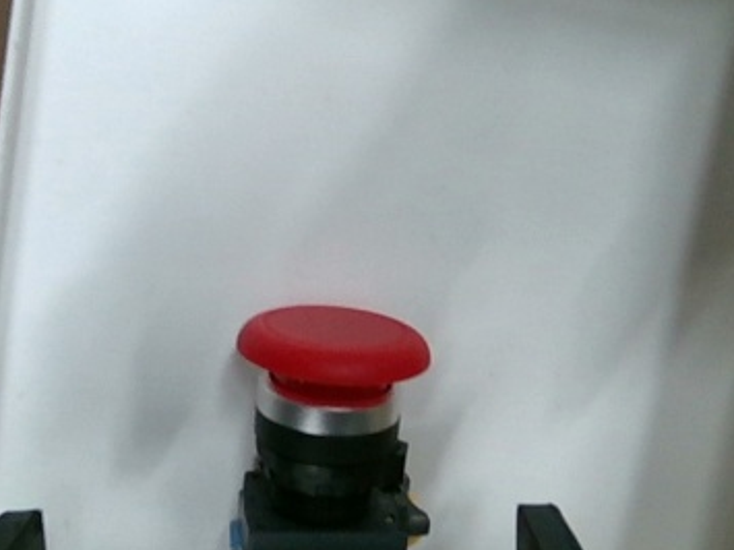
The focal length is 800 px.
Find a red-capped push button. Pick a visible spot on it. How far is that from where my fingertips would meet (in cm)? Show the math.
Where the fingertips would meet: pixel (280, 522), depth ≈ 16.4 cm
Red-capped push button: pixel (331, 356), depth ≈ 14.8 cm
Ahead = object depth - fingertip depth = 14.8 - 16.4 = -1.6 cm
Right of the fingertips ≈ 1.0 cm
Down from the fingertips ≈ -3.7 cm
Distance = sqrt(ahead^2 + right^2 + down^2) = sqrt((-1.6)^2 + 1.0^2 + (-3.7)^2) = 4.2 cm
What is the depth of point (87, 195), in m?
0.16
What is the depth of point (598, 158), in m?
0.18
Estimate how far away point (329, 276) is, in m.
0.17
